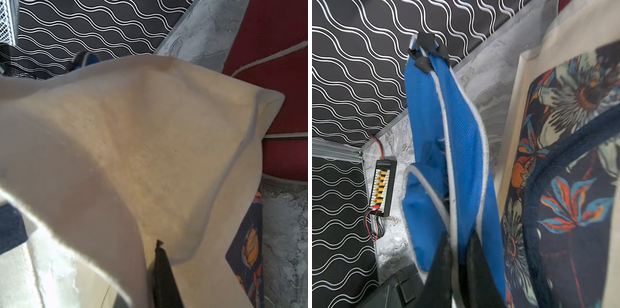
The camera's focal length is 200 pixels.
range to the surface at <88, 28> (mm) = 492
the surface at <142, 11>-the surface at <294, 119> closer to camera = surface at <294, 119>
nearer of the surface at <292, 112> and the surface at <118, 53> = surface at <292, 112>
